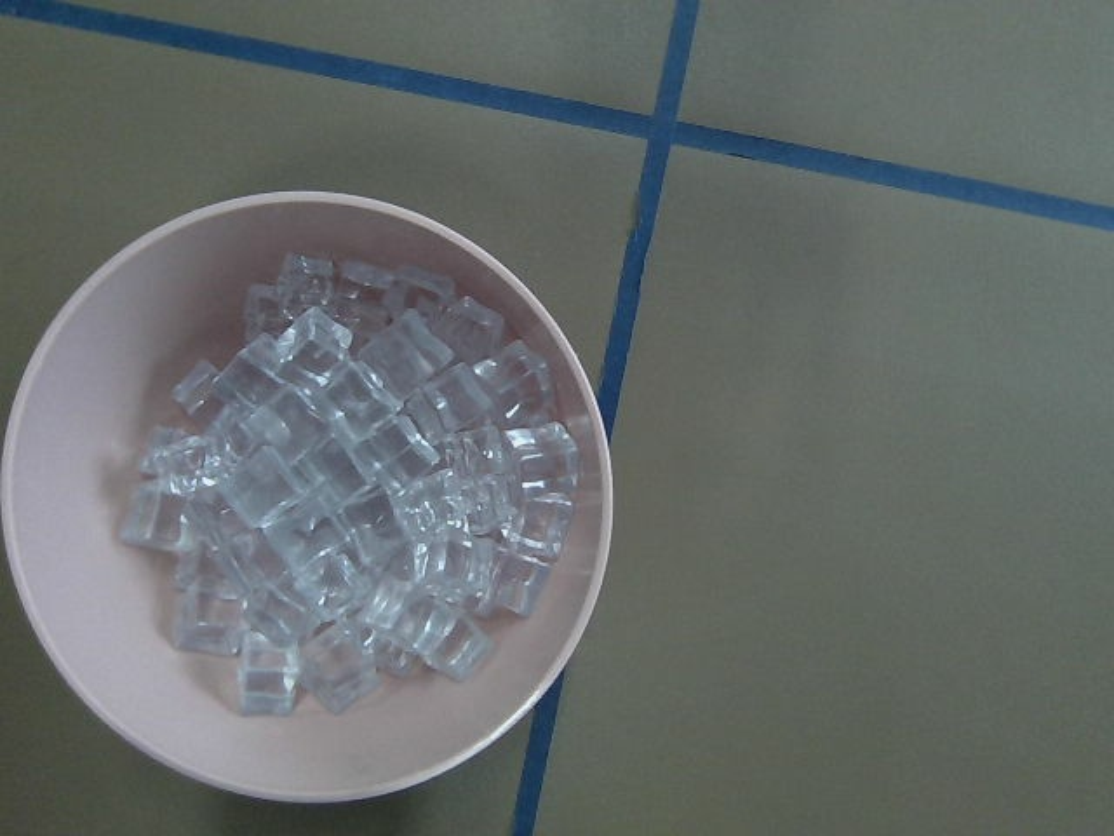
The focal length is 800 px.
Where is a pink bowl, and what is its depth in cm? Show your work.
Pixel: (157, 309)
Edges: (306, 192), (306, 800)
Span in pixels = 800 - 192 = 608 px
True span ~ 20.0 cm
Distance from the camera = focal length * true span / span in pixels = 800 * 20.0 / 608 = 26.3 cm
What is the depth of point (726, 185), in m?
0.354
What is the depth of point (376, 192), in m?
0.355
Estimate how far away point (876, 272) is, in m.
0.355
